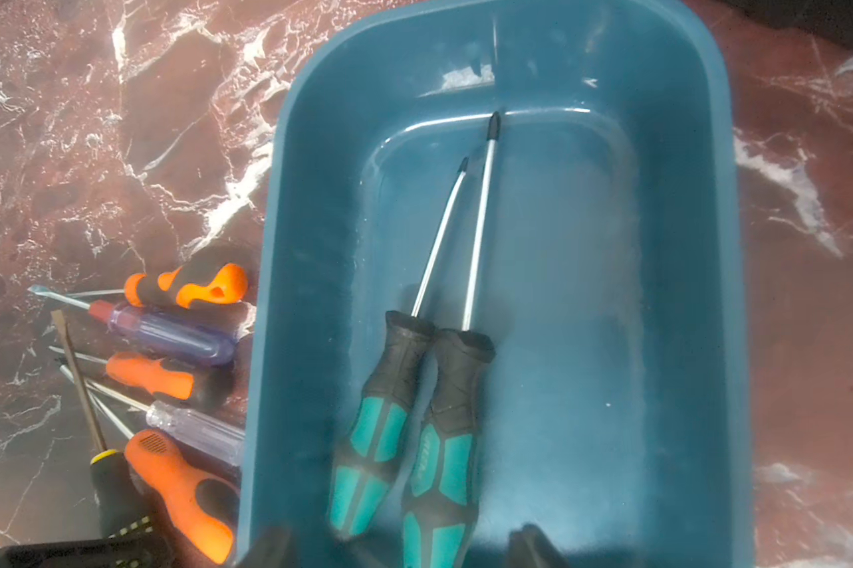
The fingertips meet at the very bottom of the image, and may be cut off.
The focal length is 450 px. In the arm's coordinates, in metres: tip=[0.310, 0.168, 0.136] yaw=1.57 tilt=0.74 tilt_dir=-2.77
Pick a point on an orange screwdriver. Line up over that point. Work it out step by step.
Orange screwdriver: pixel (203, 387)
Going straight down, the gripper lands at: (473, 476)
Gap right in the image ~ -0.145 m
Gap up in the image ~ 0.033 m
Image right, in the arm's axes = (cos(yaw), sin(yaw)) = (cos(1.57), sin(1.57)) = (0.001, 1.000)
Image up, in the arm's axes = (-sin(yaw), cos(yaw)) = (-1.000, 0.001)
Move = gap right * image right + gap up * image up = -0.145 * (0.001, 1.000) + 0.033 * (-1.000, 0.001) = (-0.033, -0.145) m
Target = tip + move = (0.310, 0.168) + (-0.033, -0.145) = (0.277, 0.023) m
Distance to move = sqrt((-0.033)**2 + (-0.145)**2) = 0.149 m
Lined up already (within 0.02 m)? 0.149 >= 0.02, so no
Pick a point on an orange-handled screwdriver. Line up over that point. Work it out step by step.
Orange-handled screwdriver: pixel (189, 285)
Going straight down, the gripper lands at: (473, 476)
Gap right in the image ~ -0.154 m
Gap up in the image ~ 0.084 m
Image right, in the arm's axes = (cos(yaw), sin(yaw)) = (cos(1.57), sin(1.57)) = (0.001, 1.000)
Image up, in the arm's axes = (-sin(yaw), cos(yaw)) = (-1.000, 0.001)
Move = gap right * image right + gap up * image up = -0.154 * (0.001, 1.000) + 0.084 * (-1.000, 0.001) = (-0.084, -0.154) m
Target = tip + move = (0.310, 0.168) + (-0.084, -0.154) = (0.226, 0.014) m
Distance to move = sqrt((-0.084)**2 + (-0.154)**2) = 0.175 m
Lined up already (within 0.02 m)? 0.175 >= 0.02, so no
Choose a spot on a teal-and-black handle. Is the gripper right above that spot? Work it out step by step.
Teal-and-black handle: pixel (366, 454)
Going straight down, the gripper lands at: (473, 476)
Gap right in the image ~ -0.046 m
Gap up in the image ~ 0.006 m
Image right, in the arm's axes = (cos(yaw), sin(yaw)) = (cos(1.57), sin(1.57)) = (0.001, 1.000)
Image up, in the arm's axes = (-sin(yaw), cos(yaw)) = (-1.000, 0.001)
Move = gap right * image right + gap up * image up = -0.046 * (0.001, 1.000) + 0.006 * (-1.000, 0.001) = (-0.006, -0.046) m
Target = tip + move = (0.310, 0.168) + (-0.006, -0.046) = (0.304, 0.122) m
Distance to move = sqrt((-0.006)**2 + (-0.046)**2) = 0.046 m
Lined up (within 0.02 m)? 0.046 >= 0.02, so no
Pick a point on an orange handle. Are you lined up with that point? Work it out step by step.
Orange handle: pixel (203, 501)
Going straight down, the gripper lands at: (473, 476)
Gap right in the image ~ -0.137 m
Gap up in the image ~ -0.020 m
Image right, in the arm's axes = (cos(yaw), sin(yaw)) = (cos(1.57), sin(1.57)) = (0.001, 1.000)
Image up, in the arm's axes = (-sin(yaw), cos(yaw)) = (-1.000, 0.001)
Move = gap right * image right + gap up * image up = -0.137 * (0.001, 1.000) + (-0.020) * (-1.000, 0.001) = (0.020, -0.137) m
Target = tip + move = (0.310, 0.168) + (0.020, -0.137) = (0.330, 0.031) m
Distance to move = sqrt(0.020**2 + (-0.137)**2) = 0.138 m
Lined up (within 0.02 m)? 0.138 >= 0.02, so no
